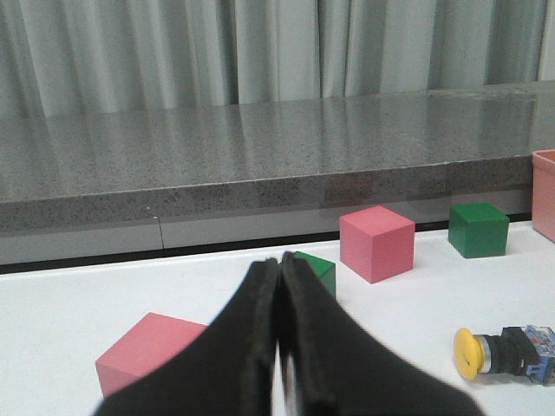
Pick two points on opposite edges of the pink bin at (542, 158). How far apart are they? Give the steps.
Physical span ~ 10.7 cm
Edge pixels: (543, 150), (543, 234)
Span in the image = 234 - 150 = 84 px
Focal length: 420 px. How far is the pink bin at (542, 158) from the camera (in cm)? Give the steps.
Distance = focal length * physical span / span in the image = 420 * 10.7 / 84 = 53.5 cm
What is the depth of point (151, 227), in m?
0.557
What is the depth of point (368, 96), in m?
1.108
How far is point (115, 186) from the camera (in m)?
0.540
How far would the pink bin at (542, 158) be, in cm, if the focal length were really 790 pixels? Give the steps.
Distance = focal length * physical span / span in the image = 790 * 10.7 / 84 = 100.6 cm
